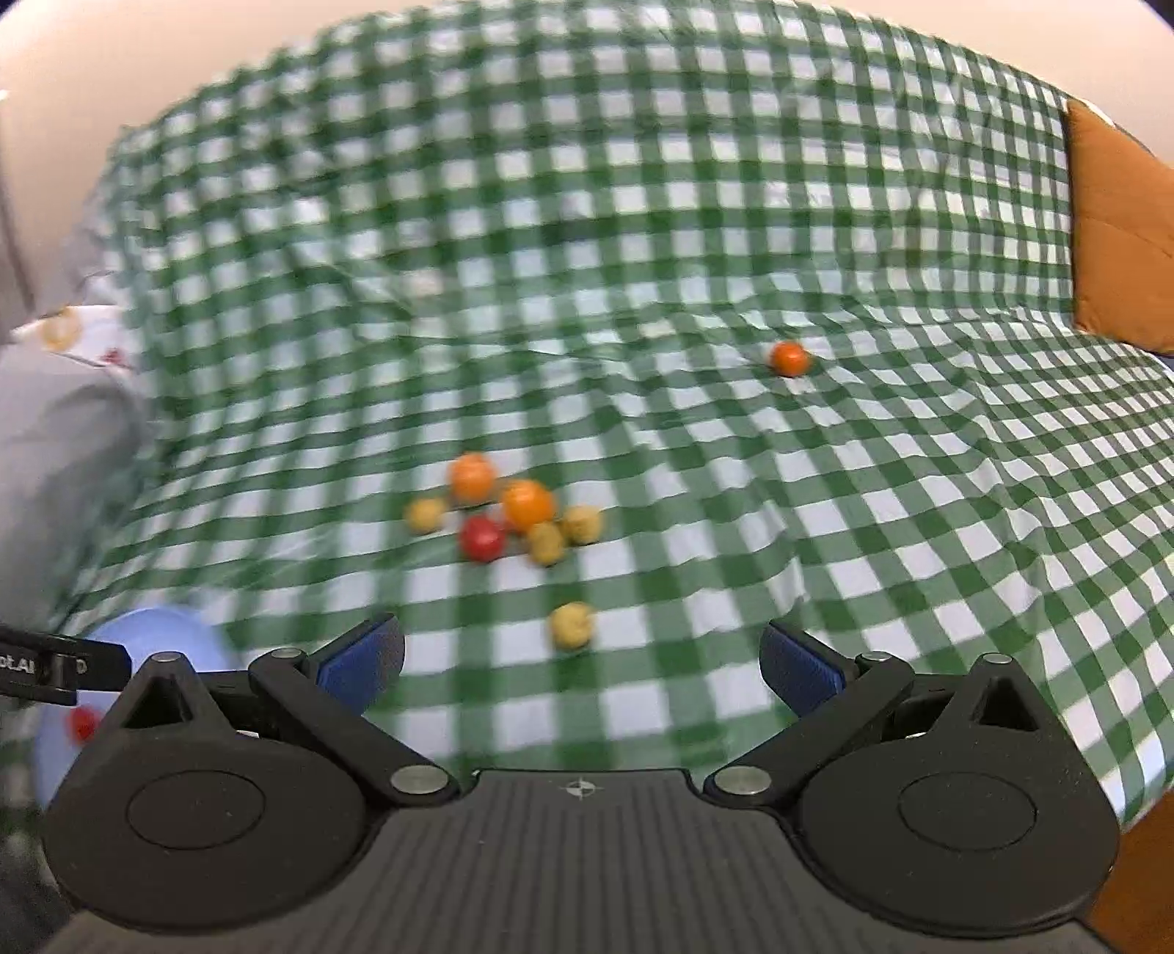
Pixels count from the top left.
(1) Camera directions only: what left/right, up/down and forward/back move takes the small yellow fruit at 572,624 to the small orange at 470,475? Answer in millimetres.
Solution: 79 to the left, 89 up, 95 forward
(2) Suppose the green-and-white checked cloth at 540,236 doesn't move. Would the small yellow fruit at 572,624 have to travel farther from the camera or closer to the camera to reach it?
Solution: farther
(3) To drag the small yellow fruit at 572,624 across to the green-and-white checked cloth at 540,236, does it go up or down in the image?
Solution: up
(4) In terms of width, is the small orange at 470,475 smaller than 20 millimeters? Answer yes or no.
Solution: no
